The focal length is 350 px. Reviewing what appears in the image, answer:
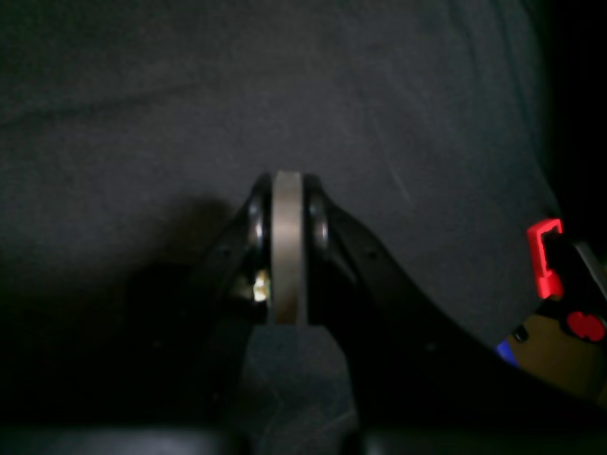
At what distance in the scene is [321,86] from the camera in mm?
176

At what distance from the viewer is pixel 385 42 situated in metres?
0.19

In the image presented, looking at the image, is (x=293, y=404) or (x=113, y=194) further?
(x=293, y=404)

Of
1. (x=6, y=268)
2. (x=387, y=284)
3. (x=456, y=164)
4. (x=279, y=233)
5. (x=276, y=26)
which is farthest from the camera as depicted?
(x=456, y=164)

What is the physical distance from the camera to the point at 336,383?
0.613 feet

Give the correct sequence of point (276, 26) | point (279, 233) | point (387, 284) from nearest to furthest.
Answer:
point (387, 284), point (279, 233), point (276, 26)

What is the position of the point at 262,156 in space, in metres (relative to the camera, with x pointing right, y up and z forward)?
(-0.019, 0.034, 0.164)

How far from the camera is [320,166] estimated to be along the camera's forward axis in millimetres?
178

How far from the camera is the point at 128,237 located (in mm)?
139

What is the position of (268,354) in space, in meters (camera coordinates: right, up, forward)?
(-0.017, -0.062, 0.169)

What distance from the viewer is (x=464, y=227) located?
0.23 m

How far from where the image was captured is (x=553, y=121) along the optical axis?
26.5 centimetres

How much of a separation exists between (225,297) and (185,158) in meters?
0.10

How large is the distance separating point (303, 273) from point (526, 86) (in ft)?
0.81

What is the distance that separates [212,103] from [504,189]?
20.3 cm

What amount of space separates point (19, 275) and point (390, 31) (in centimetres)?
21.0

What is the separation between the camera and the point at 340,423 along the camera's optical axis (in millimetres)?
189

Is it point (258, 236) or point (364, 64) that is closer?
point (258, 236)

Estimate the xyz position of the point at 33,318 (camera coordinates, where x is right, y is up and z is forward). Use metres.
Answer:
(-0.101, -0.034, 0.126)

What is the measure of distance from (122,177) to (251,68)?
76mm

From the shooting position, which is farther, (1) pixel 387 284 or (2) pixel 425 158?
(2) pixel 425 158

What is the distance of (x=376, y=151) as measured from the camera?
193 mm
